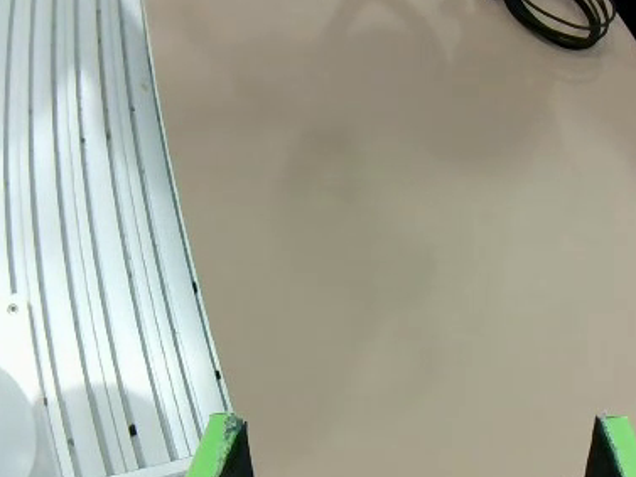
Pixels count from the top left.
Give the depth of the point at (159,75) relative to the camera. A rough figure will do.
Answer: 0.52 m
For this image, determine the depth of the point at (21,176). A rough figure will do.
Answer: 0.61 m
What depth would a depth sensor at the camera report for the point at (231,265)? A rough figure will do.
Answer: 0.45 m
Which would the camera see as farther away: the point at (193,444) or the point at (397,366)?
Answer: The point at (193,444)
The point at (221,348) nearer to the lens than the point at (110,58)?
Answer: Yes
